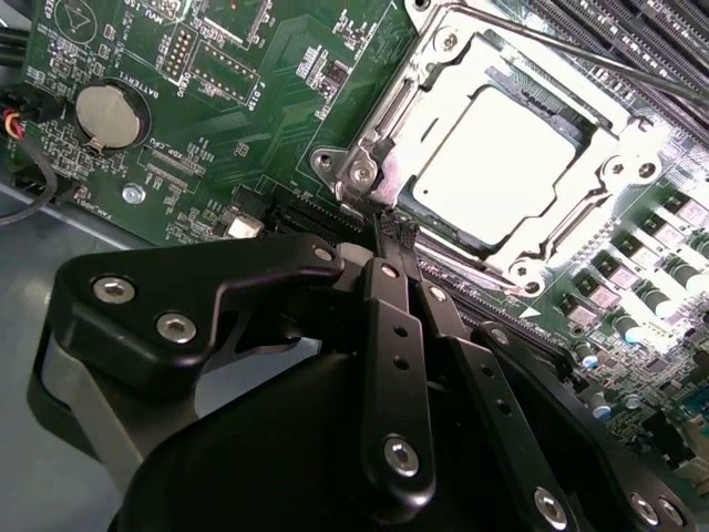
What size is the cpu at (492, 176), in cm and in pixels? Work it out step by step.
Physical size ~ 4.2 cm
Opposite edges: (457, 226), (536, 117)
Size in pixels = sqrt((536 - 457)**2 + (226 - 117)**2) = 135 px
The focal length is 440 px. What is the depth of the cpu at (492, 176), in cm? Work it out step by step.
Depth = focal length * physical size / size in pixels = 440 * 4.2 / 135 = 13.7 cm
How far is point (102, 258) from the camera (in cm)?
7.9
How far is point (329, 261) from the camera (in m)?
0.114
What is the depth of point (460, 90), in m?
0.130
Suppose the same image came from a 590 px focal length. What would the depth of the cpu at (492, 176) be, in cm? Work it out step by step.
Depth = focal length * physical size / size in pixels = 590 * 4.2 / 135 = 18.4 cm
